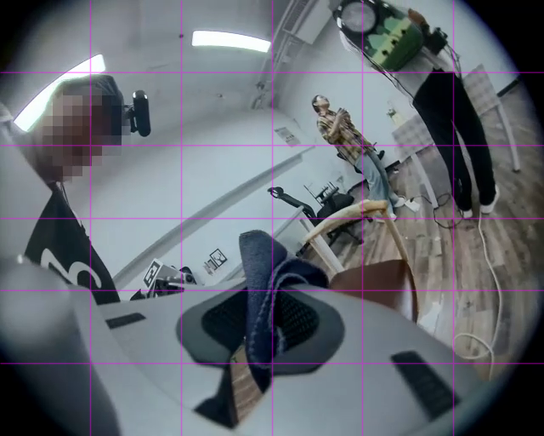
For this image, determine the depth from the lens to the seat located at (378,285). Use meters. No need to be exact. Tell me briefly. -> Estimated at 0.3 m.
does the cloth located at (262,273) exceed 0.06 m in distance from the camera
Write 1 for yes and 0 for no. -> 1
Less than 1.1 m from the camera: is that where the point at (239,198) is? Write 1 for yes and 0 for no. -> 0
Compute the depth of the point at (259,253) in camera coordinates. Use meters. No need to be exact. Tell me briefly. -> The point at (259,253) sits about 0.1 m away.
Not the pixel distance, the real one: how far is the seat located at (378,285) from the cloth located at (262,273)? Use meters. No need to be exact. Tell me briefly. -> About 0.5 m, straight-line.
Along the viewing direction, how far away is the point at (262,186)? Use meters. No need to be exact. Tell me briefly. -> 2.0 m or so.
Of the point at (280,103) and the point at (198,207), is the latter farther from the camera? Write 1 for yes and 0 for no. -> 0
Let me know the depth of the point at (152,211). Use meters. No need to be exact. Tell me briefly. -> I'd estimate 1.3 m.
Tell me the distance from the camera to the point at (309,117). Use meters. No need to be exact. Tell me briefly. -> 2.5 m, roughly.
